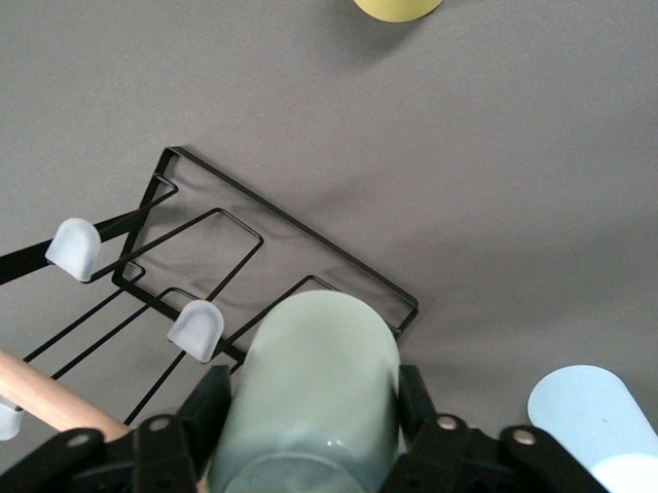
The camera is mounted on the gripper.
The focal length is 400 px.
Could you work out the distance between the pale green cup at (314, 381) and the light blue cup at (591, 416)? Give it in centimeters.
24.3
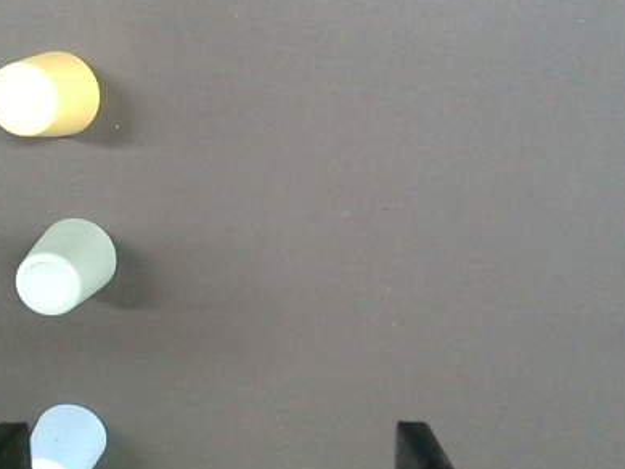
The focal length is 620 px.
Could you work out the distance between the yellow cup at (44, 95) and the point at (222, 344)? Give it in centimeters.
29.4
